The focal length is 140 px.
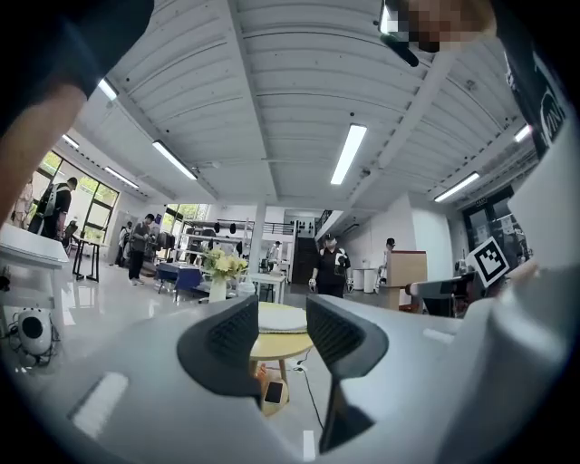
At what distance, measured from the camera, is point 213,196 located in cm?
382.3

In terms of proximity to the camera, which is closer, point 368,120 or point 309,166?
point 368,120

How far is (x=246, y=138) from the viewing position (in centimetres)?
200.2

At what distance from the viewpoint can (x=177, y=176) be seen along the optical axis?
3.008 meters

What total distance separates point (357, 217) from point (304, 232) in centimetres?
210.7

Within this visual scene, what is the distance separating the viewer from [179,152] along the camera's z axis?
2230mm

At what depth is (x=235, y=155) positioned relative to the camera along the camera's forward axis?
2.407 metres

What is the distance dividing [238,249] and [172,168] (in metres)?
2.695

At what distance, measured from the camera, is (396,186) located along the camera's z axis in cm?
267.7

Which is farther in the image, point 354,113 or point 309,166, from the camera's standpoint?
point 309,166

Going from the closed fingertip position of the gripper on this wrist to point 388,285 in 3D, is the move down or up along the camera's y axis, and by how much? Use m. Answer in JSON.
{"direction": "down", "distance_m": 0.928}

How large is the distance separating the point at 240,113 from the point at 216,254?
81.12 inches

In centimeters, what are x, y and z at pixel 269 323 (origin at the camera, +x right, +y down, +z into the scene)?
(-6.6, 37.4, 47.6)

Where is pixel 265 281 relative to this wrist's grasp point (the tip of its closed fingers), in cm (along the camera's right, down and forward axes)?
(-33.4, 73.9, 189.2)

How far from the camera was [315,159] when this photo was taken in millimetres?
2362

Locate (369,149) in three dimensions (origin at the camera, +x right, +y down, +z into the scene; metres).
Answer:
(1.422, -1.372, 1.935)

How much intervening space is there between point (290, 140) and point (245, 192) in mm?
2291

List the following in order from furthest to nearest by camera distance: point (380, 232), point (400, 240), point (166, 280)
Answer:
point (380, 232), point (400, 240), point (166, 280)

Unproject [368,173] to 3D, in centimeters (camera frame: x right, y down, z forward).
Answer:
(139.7, -96.1, 202.6)

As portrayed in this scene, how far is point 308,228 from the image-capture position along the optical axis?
5.348m

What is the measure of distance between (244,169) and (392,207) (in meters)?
4.162

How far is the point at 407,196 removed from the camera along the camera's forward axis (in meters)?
2.762

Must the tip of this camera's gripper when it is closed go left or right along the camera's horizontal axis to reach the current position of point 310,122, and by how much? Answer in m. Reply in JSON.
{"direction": "right", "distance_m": 0.338}

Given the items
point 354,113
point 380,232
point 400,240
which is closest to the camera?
point 354,113

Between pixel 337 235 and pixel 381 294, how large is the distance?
3505 millimetres

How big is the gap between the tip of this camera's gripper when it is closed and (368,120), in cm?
235.5
